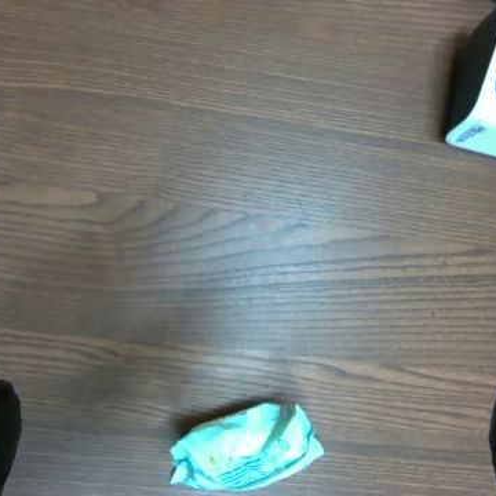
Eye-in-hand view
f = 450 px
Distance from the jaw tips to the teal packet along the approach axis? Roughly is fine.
7 inches
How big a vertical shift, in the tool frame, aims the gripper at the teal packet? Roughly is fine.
down by 9 inches
